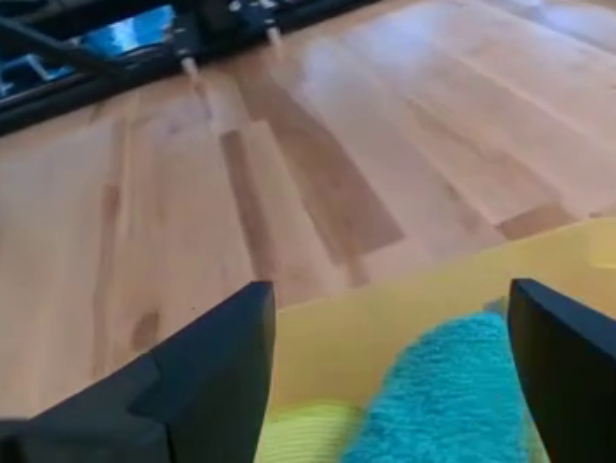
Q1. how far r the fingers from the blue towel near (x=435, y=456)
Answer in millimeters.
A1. 78 mm.

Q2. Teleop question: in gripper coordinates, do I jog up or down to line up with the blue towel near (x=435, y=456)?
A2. Down.

